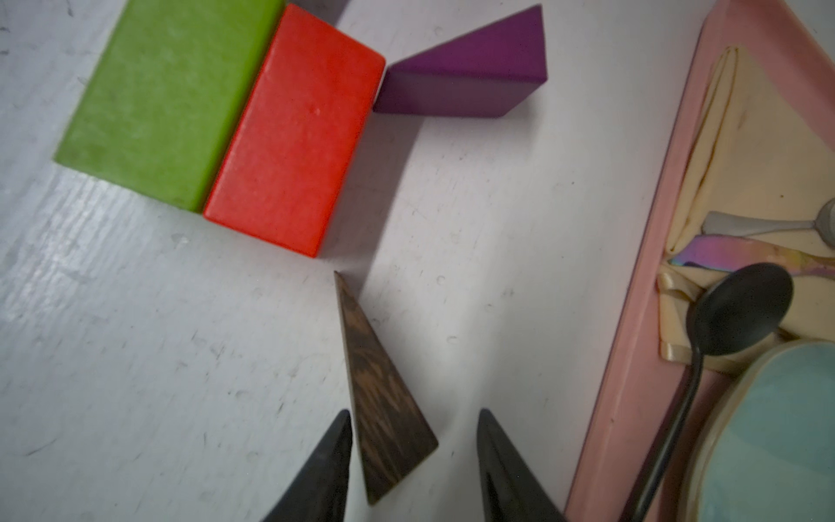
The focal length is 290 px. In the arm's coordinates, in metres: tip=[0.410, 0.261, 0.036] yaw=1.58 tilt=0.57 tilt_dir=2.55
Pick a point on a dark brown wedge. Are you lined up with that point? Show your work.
Dark brown wedge: pixel (379, 396)
Where the gripper would land: (417, 425)
Offset right in the picture ≈ -0.013 m
Offset up in the picture ≈ 0.013 m
Picture right, in the arm's axes = (cos(yaw), sin(yaw)) = (cos(1.58), sin(1.58)) = (-0.009, 1.000)
Picture up, in the arm's axes = (-sin(yaw), cos(yaw)) = (-1.000, -0.009)
Move = offset right × picture right + offset up × picture up = -0.013 × (-0.009, 1.000) + 0.013 × (-1.000, -0.009) = (-0.013, -0.013) m
Goal = tip + move = (0.410, 0.261) + (-0.013, -0.013) = (0.397, 0.248) m
Distance to move = √((-0.013)² + (-0.013)²) = 0.018 m
Lined up (within 0.02 m)? 0.018 < 0.02, so yes
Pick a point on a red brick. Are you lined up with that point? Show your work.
Red brick: pixel (294, 131)
Where the gripper would land: (417, 425)
Offset right in the picture ≈ -0.037 m
Offset up in the picture ≈ 0.082 m
Picture right, in the arm's axes = (cos(yaw), sin(yaw)) = (cos(1.58), sin(1.58)) = (-0.009, 1.000)
Picture up, in the arm's axes = (-sin(yaw), cos(yaw)) = (-1.000, -0.009)
Move = offset right × picture right + offset up × picture up = -0.037 × (-0.009, 1.000) + 0.082 × (-1.000, -0.009) = (-0.082, -0.038) m
Goal = tip + move = (0.410, 0.261) + (-0.082, -0.038) = (0.328, 0.223) m
Distance to move = √((-0.082)² + (-0.038)²) = 0.090 m
Lined up (within 0.02 m)? 0.090 ≥ 0.02, so no
